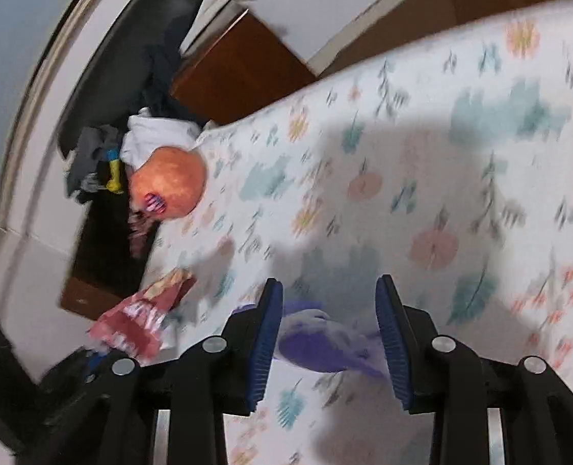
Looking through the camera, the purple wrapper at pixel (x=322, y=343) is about 4.4 inches away.
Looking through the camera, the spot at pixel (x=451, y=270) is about 4.9 inches away.
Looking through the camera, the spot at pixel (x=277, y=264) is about 8.2 inches away.
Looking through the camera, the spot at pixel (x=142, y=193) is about 12.2 inches away.
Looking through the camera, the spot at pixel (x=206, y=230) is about 11.8 inches away.
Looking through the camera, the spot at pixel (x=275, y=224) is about 8.9 inches away.
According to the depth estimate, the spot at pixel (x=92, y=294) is 28.4 inches from the camera.
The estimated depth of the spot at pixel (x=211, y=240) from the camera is 11.3 inches.
